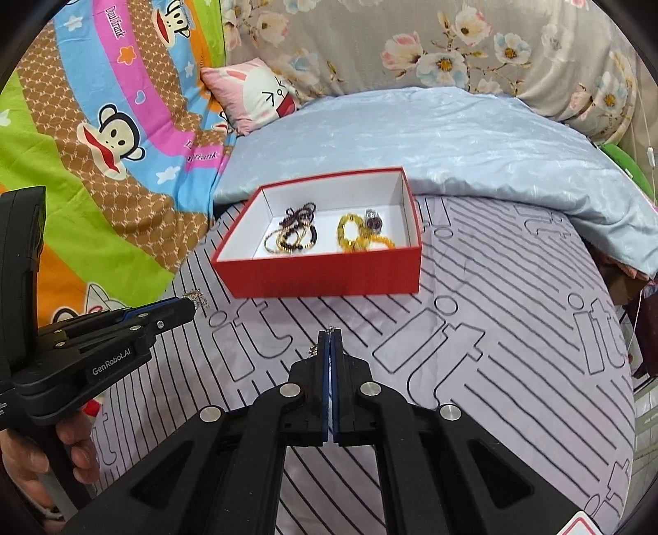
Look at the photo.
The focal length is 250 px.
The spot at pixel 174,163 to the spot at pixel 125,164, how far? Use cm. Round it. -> Approximately 13 centimetres.
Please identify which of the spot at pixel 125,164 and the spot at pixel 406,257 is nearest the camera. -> The spot at pixel 406,257 is closer.
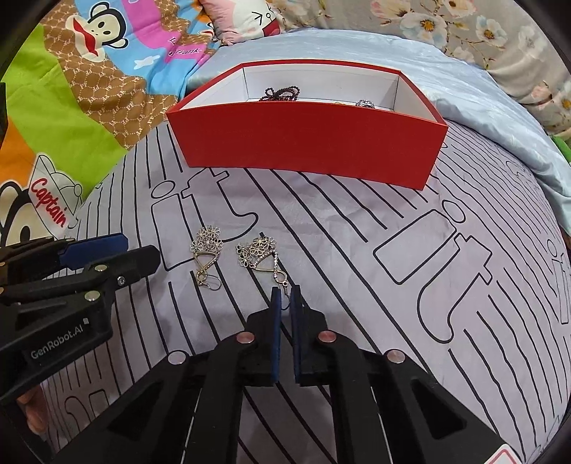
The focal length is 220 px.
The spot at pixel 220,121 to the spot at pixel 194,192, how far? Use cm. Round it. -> Approximately 7 centimetres.
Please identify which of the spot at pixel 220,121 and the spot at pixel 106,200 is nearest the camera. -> The spot at pixel 220,121 is closer.
